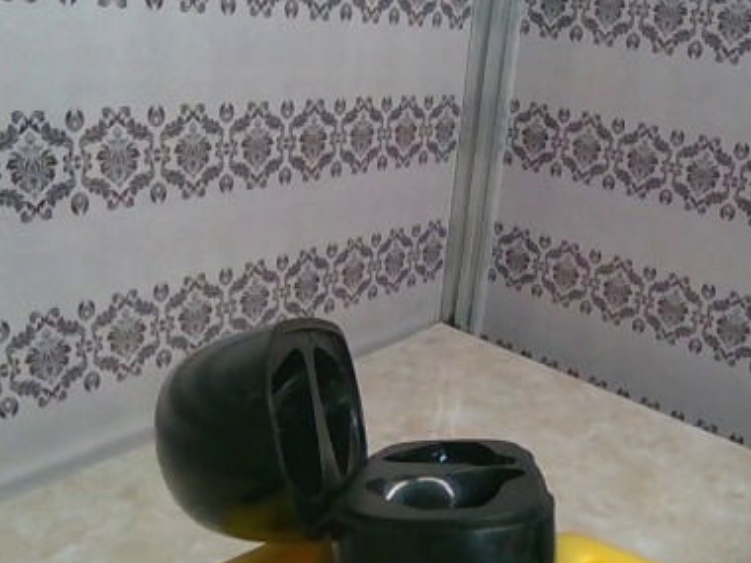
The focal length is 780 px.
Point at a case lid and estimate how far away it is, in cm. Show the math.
Pixel: (257, 413)
Edges: (246, 334), (275, 539)
Apparent size = √((275 - 246)² + (539 - 334)²) = 207 px
Real size ≈ 1.9 cm
Distance from the camera = focal length × real size / apparent size = 780 × 1.9 / 207 = 7.2 cm
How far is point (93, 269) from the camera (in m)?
0.540
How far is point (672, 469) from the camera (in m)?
0.614
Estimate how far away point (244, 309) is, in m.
0.659
